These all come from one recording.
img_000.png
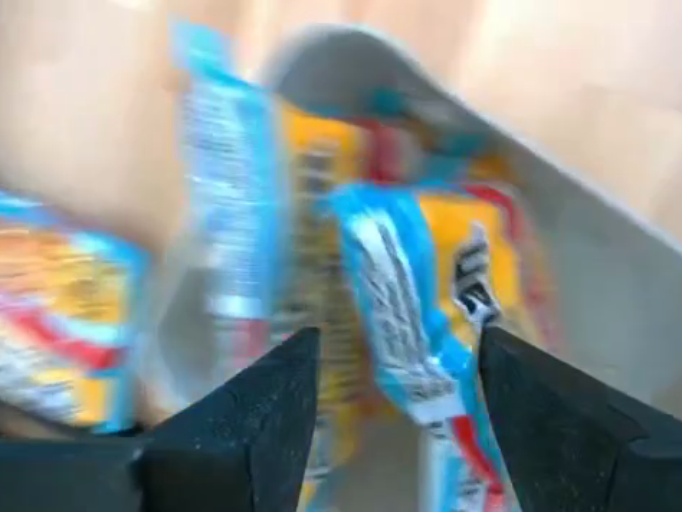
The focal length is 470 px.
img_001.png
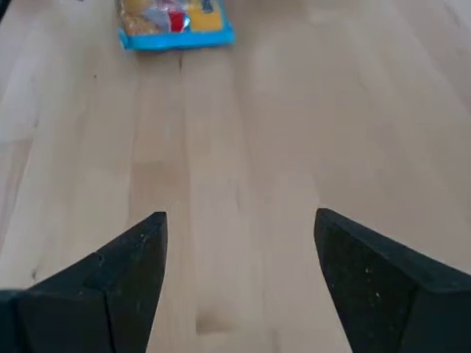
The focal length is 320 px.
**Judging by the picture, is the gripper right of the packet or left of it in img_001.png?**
Right

